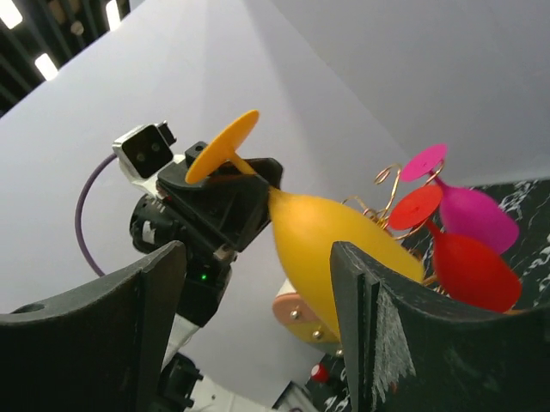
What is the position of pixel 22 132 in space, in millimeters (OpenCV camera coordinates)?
(-543, -165, 717)

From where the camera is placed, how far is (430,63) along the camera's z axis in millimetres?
759

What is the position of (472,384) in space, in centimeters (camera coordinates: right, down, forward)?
(3.1, 2.8, 5.3)

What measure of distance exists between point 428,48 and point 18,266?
1.004 meters

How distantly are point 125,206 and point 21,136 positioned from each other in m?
0.253

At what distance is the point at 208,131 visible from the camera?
2.774 feet

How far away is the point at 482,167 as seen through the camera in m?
0.883

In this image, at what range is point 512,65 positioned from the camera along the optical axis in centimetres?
64.8

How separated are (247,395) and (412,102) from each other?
34.33 inches

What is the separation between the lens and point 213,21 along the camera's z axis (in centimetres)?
85.0

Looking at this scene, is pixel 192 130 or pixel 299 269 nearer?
pixel 299 269

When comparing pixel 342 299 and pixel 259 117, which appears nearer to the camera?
pixel 342 299

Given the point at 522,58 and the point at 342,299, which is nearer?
the point at 342,299

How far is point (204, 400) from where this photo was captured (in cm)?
53.3

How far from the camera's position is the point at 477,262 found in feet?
1.321

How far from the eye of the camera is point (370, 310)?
91 mm

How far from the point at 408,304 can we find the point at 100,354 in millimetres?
68
